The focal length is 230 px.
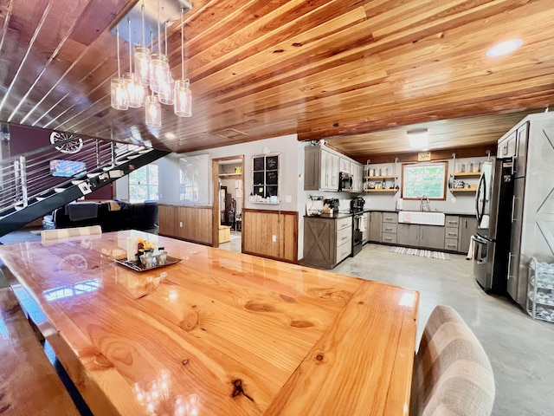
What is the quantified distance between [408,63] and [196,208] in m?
5.13

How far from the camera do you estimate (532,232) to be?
2.58 meters

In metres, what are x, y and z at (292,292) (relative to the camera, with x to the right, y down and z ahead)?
(0.07, 0.40, 1.09)

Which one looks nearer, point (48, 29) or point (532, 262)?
point (48, 29)

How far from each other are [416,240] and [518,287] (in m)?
2.97

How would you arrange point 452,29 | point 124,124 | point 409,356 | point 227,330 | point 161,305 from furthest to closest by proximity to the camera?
point 124,124, point 452,29, point 161,305, point 227,330, point 409,356

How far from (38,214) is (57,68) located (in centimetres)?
363

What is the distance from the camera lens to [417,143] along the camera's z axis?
4797 mm

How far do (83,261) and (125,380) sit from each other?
134 cm

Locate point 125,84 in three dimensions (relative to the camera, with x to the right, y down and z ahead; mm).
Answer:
(-1070, -874, 1624)

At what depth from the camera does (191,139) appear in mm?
4867

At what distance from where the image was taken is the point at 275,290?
111 cm

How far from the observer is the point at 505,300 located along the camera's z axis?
2881 millimetres

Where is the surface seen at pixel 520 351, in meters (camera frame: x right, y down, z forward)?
(2.08, 1.22, 1.96)

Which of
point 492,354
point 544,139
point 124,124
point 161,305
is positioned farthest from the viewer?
point 124,124

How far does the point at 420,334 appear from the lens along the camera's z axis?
2154mm

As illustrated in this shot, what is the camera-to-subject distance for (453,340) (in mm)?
661

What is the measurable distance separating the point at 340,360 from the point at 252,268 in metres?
0.85

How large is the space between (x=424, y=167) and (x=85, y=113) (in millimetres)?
7076

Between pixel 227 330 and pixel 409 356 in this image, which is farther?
pixel 227 330

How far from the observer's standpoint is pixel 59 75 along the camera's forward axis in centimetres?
229

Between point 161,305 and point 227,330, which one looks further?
point 161,305

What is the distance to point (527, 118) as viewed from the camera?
2.58m
